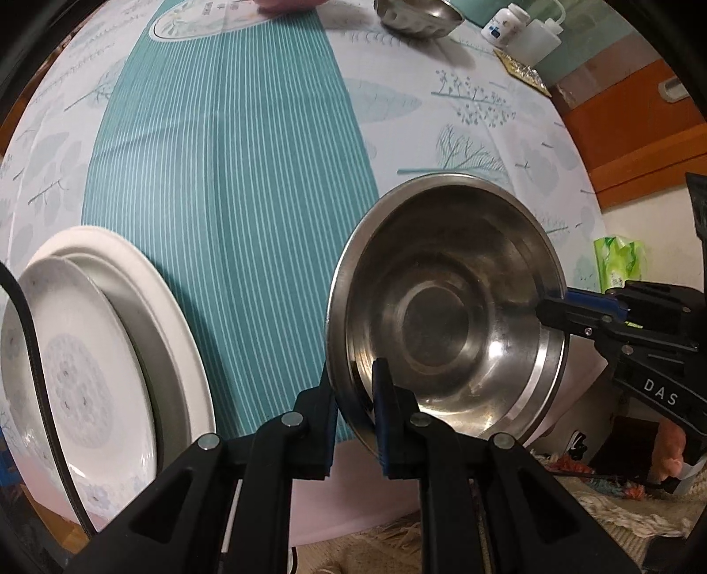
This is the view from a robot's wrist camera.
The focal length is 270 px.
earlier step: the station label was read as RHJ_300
Question: How far away does point <242, 250> sit from the point where this was shot? [inches]
Answer: around 6.0 inches

Question: depth from camera for the steel bowl at <446, 308>
[inches]
Answer: around 6.2 inches

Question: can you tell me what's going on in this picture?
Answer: black grippers are at a shiny metal bowl over a table with a teal and white patterned cloth, with some white dishes stacked on the left.

Question: I'd like the distance from the camera to point <150, 152>. [inches]
Answer: around 5.4 inches

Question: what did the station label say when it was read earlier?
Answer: the station label said RHJ_300.

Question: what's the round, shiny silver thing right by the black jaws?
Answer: a metal bowl

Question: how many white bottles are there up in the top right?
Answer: two

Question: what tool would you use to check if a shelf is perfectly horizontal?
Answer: a spirit level

